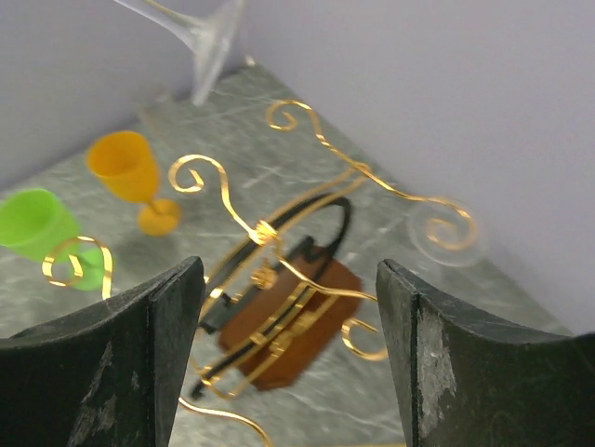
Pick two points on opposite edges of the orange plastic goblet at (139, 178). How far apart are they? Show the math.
True size ≈ 18.3 cm
Endpoints: (103, 137), (178, 224)
Size in the image = √((178 - 103)² + (224 - 137)²) = 115 px
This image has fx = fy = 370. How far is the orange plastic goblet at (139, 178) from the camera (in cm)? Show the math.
Depth = focal length × true size / size in the image = 370 × 18.3 / 115 = 58.9 cm
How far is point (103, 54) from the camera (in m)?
0.659
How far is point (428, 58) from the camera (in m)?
0.464
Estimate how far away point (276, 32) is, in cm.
71.5
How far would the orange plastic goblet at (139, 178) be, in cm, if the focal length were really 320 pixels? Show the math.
Depth = focal length × true size / size in the image = 320 × 18.3 / 115 = 50.9 cm
